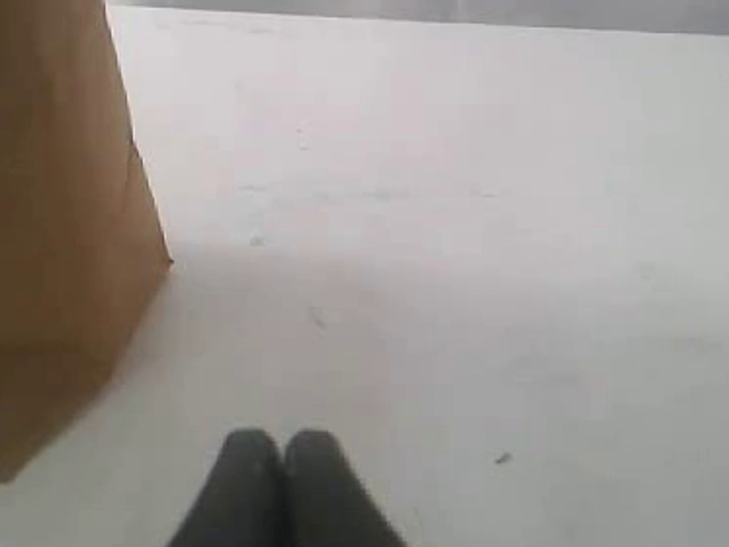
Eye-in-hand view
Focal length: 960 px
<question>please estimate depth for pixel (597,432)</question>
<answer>36.8 cm</answer>
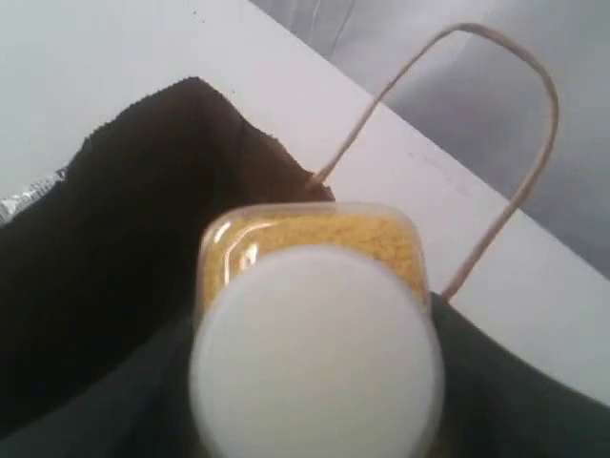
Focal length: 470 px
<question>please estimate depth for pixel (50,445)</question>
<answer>6.3 cm</answer>
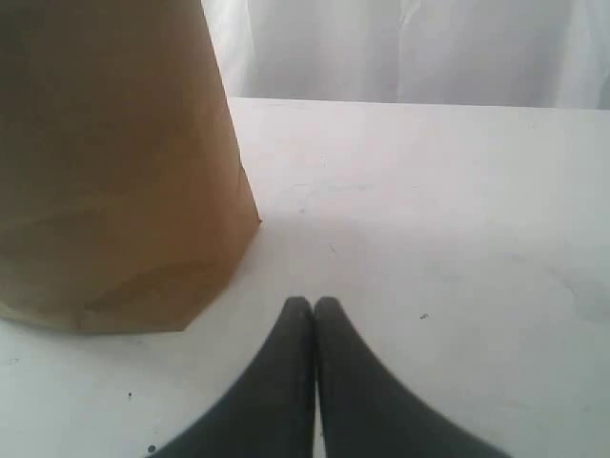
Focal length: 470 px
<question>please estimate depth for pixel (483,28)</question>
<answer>67.4 cm</answer>
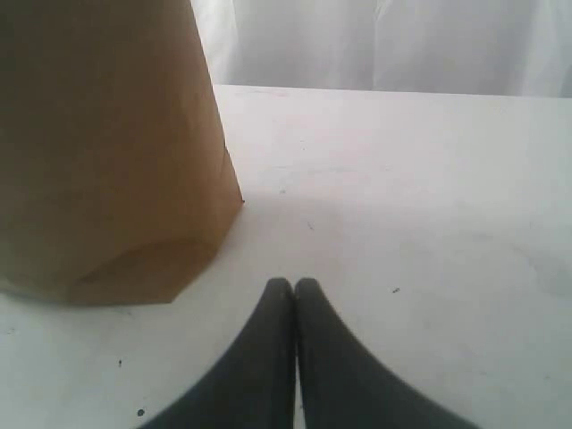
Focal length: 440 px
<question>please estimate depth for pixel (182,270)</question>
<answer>33.8 cm</answer>
